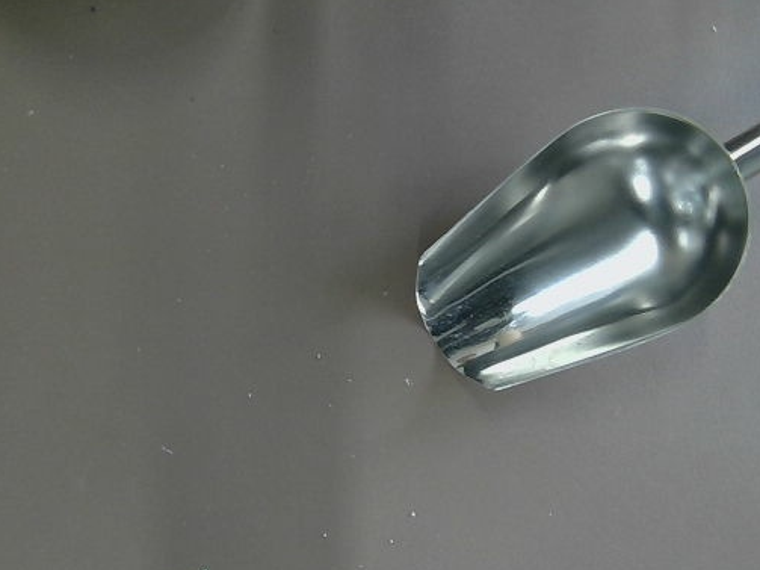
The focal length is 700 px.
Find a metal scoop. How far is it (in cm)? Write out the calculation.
Position in the image: (611, 239)
Opposite edges: (620, 110), (731, 277)
Apparent size = sqrt((731 - 620)^2 + (277 - 110)^2) = 201 px
Actual size ≈ 8.5 cm
Depth = focal length * actual size / apparent size = 700 * 8.5 / 201 = 29.6 cm
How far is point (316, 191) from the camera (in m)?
0.335
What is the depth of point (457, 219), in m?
0.335
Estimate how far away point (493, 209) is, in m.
0.307
